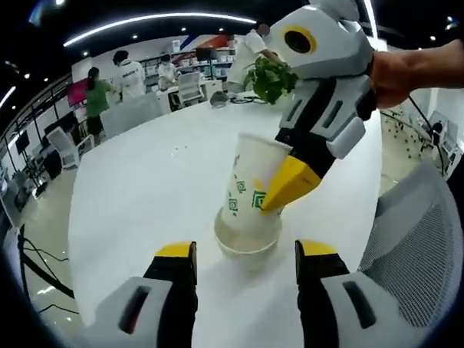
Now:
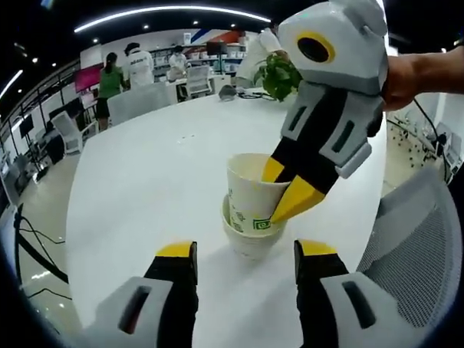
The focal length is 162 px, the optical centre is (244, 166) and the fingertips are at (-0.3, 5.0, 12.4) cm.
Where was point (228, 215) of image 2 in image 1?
[221, 231]
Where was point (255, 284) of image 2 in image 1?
[256, 294]
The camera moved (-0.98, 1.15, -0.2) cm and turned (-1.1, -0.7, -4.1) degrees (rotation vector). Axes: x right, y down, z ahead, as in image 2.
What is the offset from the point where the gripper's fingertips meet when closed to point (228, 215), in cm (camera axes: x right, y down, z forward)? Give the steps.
In image 1: (221, 231)
Lens distortion: too large to triangulate
Depth ≈ 17.7 cm
Right of the camera ≈ -1.8 cm
Down from the camera ≈ 5.6 cm
From the fingertips = (right, down, depth) − fingertips = (-1.8, 5.6, 17.7) − (-0.3, 5.0, 12.4) = (-1.5, 0.6, 5.3) cm
If I closed now, would that point be between the fingertips? no
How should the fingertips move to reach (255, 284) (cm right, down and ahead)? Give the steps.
In image 1: (256, 294)
Lens distortion: too large to triangulate
Depth ≈ 18.9 cm
Right of the camera ≈ 1.7 cm
Down from the camera ≈ 17.1 cm
From the fingertips = (right, down, depth) − fingertips = (1.7, 17.1, 18.9) − (-0.3, 5.0, 12.4) = (2.0, 12.1, 6.5) cm
If I closed now, would that point be between the fingertips? no
